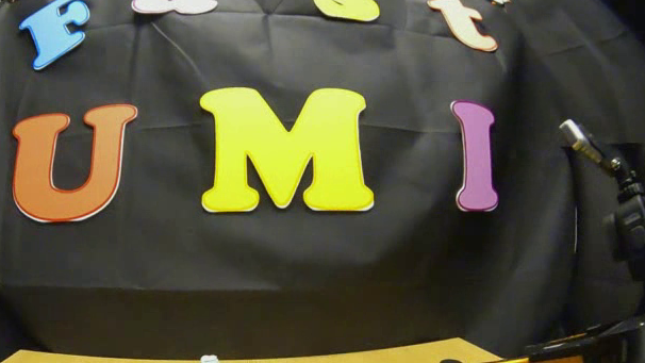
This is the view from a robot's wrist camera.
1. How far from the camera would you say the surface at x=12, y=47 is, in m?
About 0.539 m.
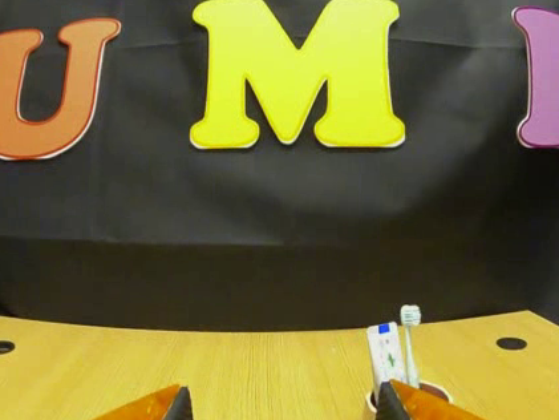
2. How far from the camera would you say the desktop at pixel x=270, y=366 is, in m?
About 0.537 m.
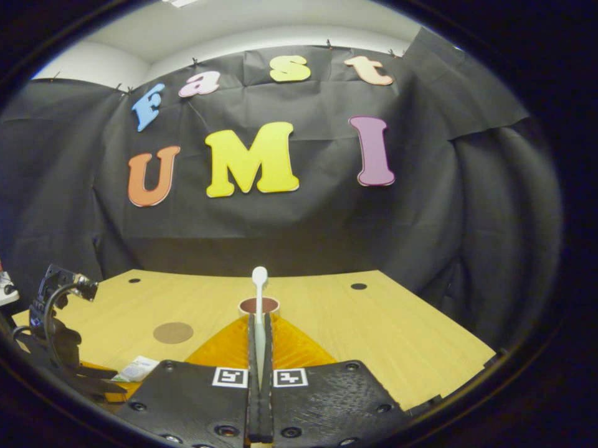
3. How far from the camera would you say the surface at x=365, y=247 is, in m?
About 0.729 m.
